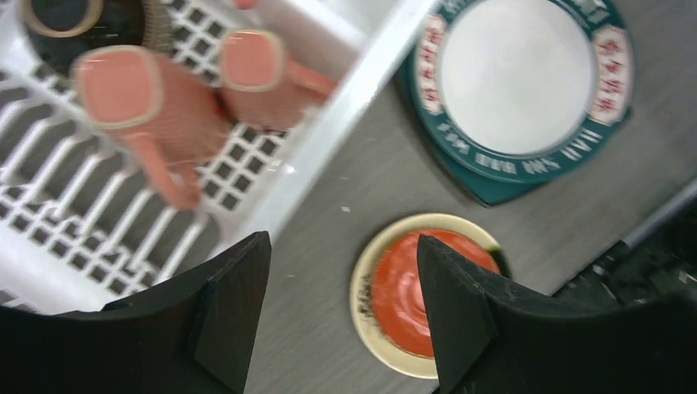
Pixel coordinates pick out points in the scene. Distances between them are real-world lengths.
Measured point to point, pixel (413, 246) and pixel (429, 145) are 98 mm apart.
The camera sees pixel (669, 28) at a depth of 352 mm.
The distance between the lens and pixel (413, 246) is 314 mm.
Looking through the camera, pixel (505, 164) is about 316 mm away.
